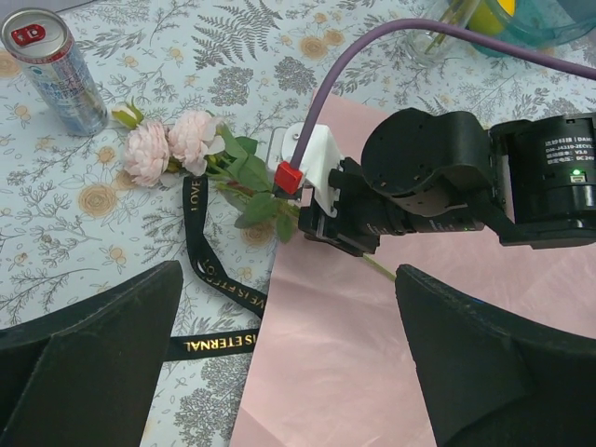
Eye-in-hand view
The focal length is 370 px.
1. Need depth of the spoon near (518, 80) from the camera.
I can't see the spoon here.
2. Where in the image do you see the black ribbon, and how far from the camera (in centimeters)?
(200, 234), 41.0 cm
